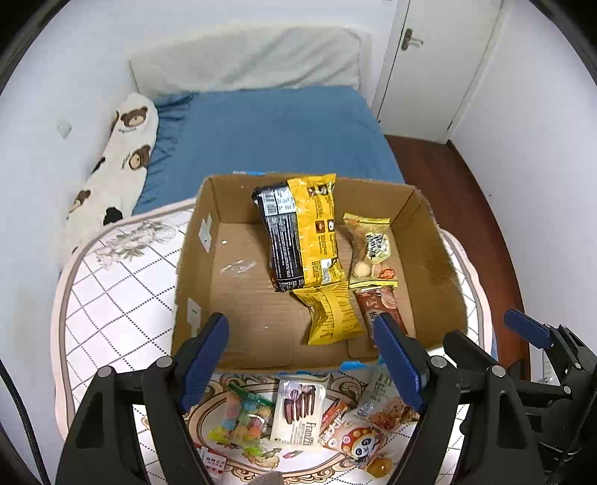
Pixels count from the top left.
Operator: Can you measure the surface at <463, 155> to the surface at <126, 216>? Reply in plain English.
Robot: ~2549 mm
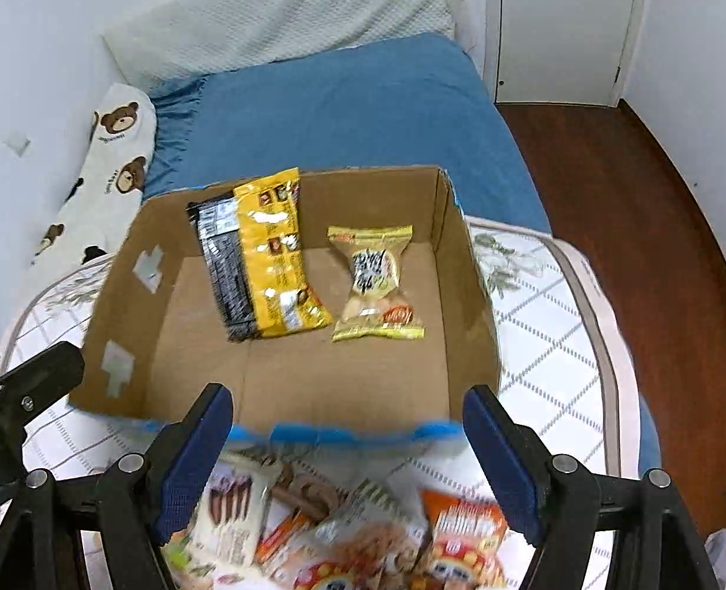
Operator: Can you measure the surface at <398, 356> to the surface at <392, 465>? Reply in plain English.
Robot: ~103 mm
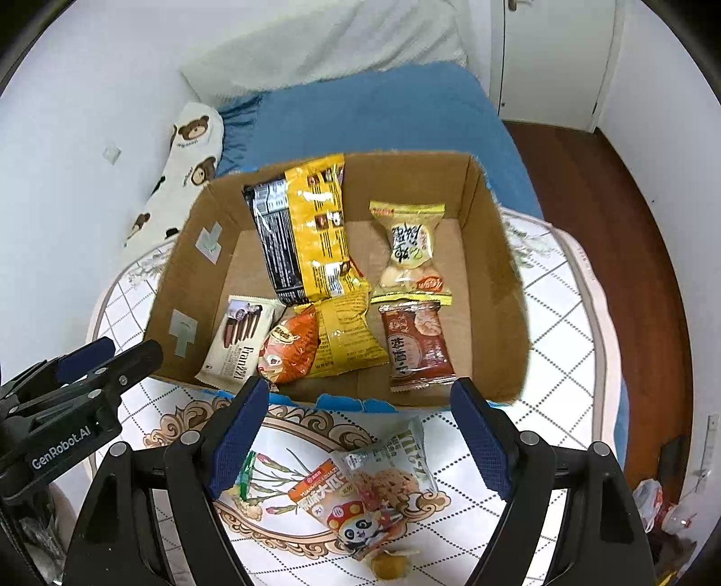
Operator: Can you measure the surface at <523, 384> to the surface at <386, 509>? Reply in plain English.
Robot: ~189 mm
